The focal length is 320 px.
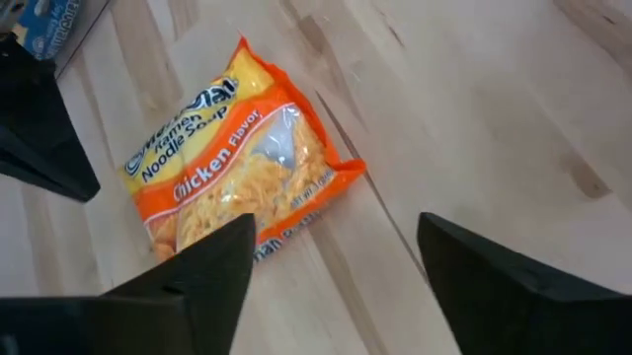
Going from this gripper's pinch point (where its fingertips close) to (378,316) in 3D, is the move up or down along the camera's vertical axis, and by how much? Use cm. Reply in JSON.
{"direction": "down", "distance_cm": 5.3}

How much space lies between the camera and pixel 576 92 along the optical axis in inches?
5.68

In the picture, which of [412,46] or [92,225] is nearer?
[412,46]

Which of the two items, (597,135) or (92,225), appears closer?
(597,135)

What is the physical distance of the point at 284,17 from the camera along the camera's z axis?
0.216 metres

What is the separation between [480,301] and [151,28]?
0.307m

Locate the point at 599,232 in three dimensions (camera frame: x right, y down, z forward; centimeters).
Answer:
(12.0, 2.3, 13.3)

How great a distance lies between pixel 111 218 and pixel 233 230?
0.217 m

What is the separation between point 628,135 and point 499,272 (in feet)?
0.401

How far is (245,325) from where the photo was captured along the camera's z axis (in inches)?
7.59

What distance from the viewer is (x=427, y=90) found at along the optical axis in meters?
0.171

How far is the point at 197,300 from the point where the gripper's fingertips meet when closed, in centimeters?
5.7

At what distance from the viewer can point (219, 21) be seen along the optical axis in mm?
240

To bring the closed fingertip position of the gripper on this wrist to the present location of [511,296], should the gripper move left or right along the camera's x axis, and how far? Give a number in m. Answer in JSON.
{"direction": "right", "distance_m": 0.029}

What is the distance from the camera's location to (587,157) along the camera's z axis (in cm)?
13.9

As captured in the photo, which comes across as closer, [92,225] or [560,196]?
[560,196]

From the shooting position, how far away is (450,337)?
149mm

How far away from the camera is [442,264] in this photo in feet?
0.293

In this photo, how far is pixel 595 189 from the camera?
0.136 metres

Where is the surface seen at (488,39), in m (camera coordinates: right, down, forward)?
(0.089, -0.070, 0.163)

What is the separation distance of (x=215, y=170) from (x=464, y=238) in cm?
13.2

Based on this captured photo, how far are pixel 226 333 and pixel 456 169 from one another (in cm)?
13.0

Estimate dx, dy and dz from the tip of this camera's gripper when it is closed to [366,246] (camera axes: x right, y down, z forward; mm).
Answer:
(18, 19, 62)

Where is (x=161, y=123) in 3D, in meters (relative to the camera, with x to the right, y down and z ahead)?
(-0.118, -0.041, 0.248)

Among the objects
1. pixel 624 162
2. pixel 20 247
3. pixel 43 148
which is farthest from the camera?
pixel 20 247

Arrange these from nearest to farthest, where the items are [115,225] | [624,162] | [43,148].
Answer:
[624,162], [43,148], [115,225]

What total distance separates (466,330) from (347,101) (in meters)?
0.138
